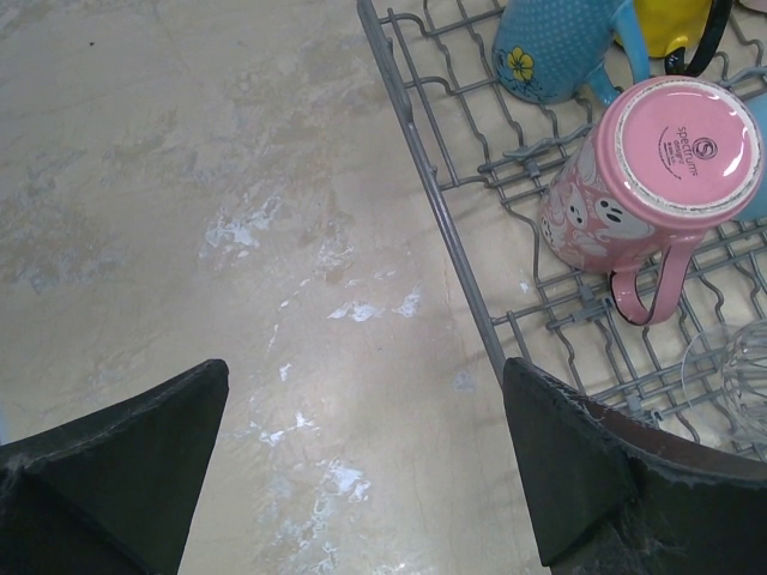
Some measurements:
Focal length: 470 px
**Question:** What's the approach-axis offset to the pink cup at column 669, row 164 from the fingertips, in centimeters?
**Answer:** 12.6

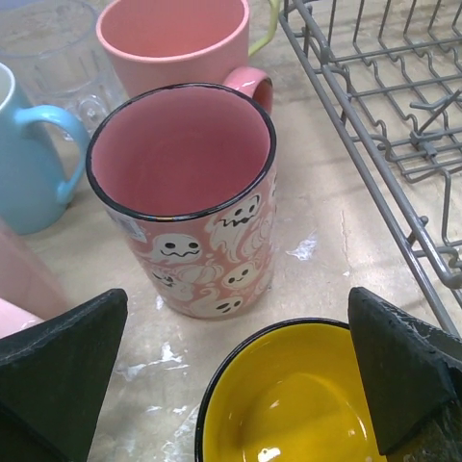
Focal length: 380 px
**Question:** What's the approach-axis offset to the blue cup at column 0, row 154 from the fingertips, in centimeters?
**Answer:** 10.3

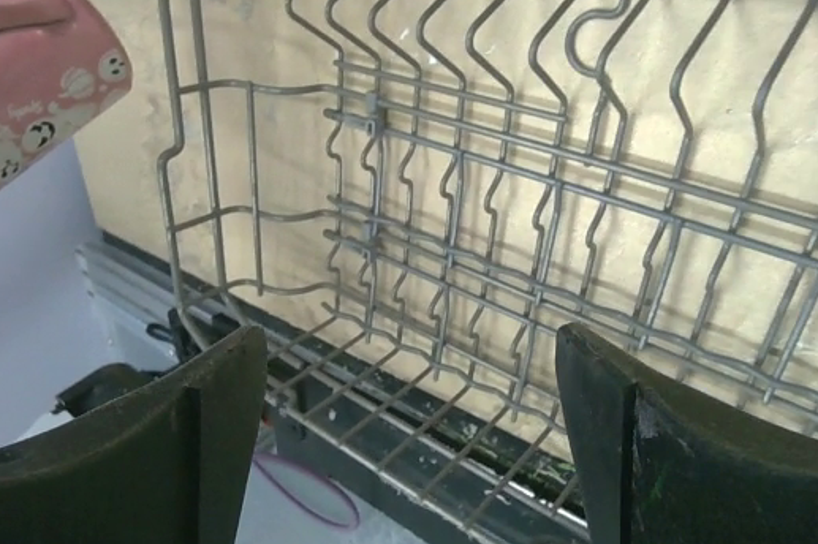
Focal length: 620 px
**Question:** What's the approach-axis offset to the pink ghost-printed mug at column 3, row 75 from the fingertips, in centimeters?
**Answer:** 20.2

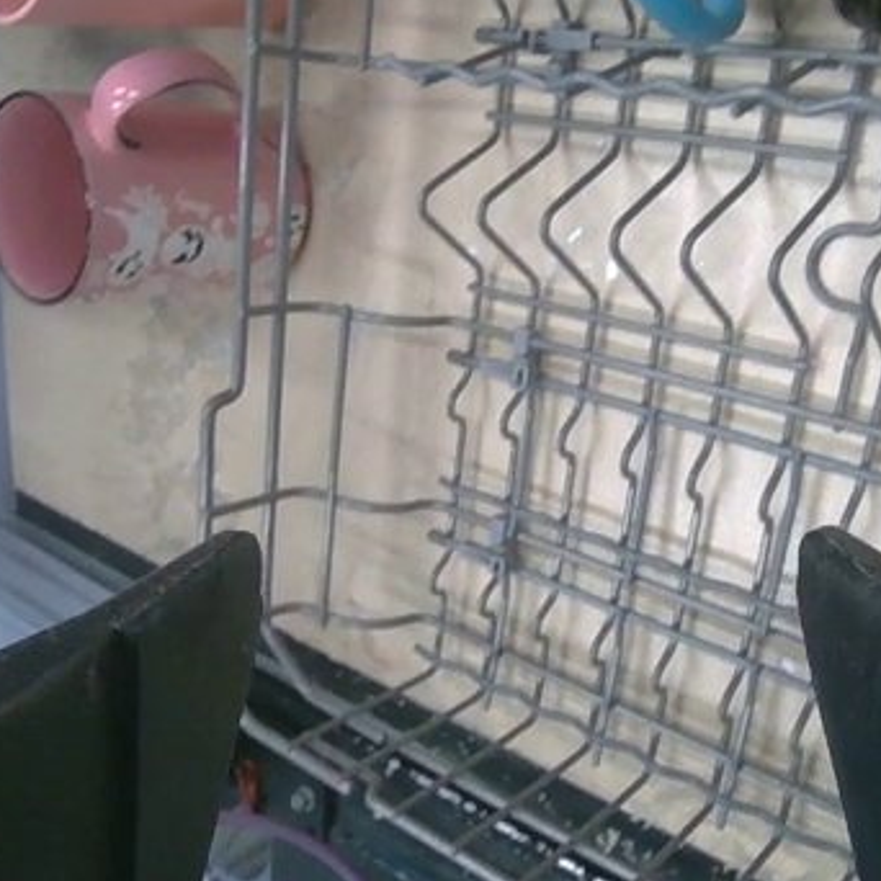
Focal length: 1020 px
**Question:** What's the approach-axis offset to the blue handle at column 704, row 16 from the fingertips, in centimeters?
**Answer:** 20.6

